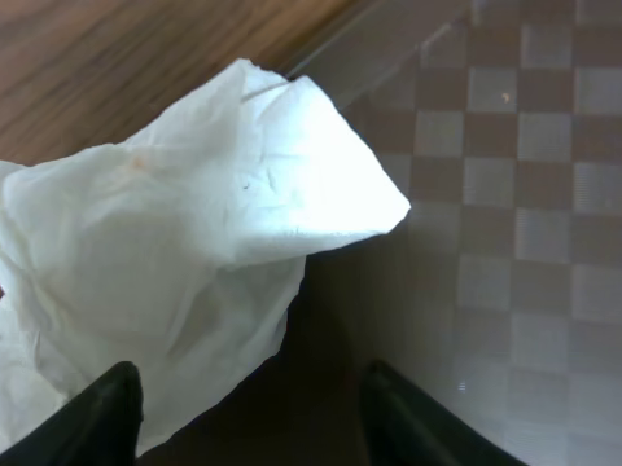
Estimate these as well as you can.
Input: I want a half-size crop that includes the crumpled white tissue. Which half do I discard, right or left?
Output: right
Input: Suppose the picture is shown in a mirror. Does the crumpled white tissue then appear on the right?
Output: yes
